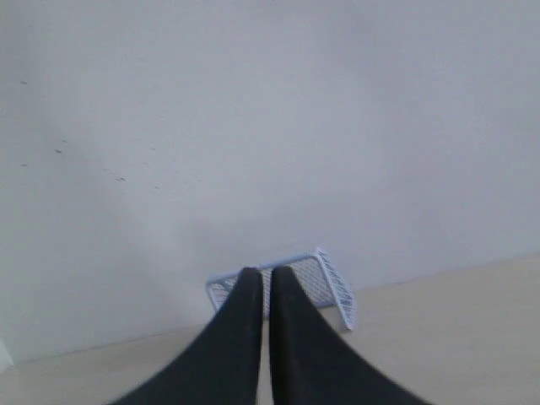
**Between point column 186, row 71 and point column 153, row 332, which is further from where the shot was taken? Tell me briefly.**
Point column 153, row 332 is deeper.

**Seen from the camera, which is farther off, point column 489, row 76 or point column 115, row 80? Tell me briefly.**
Point column 115, row 80, I'd say.

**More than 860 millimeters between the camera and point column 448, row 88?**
No.

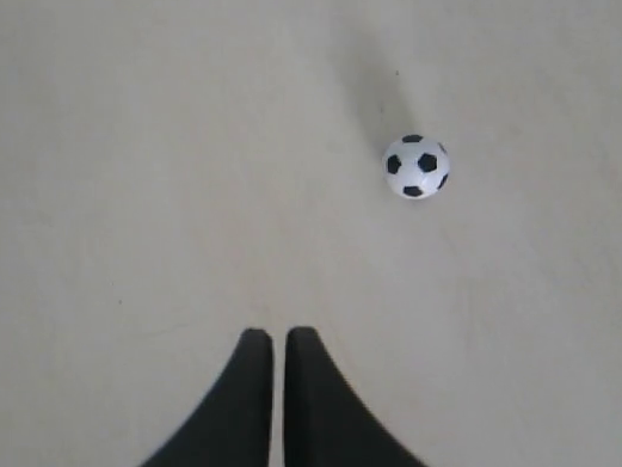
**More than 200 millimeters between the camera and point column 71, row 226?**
Yes.

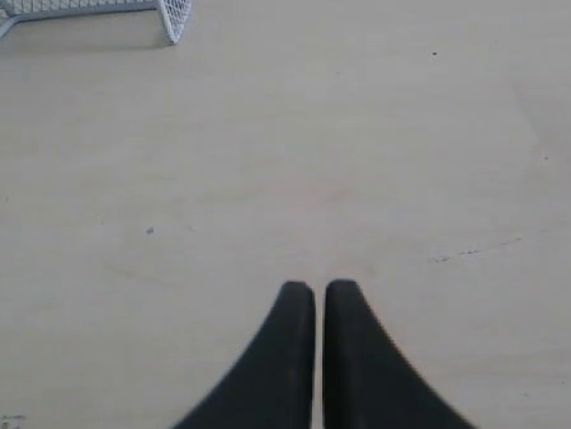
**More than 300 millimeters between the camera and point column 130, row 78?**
Yes.

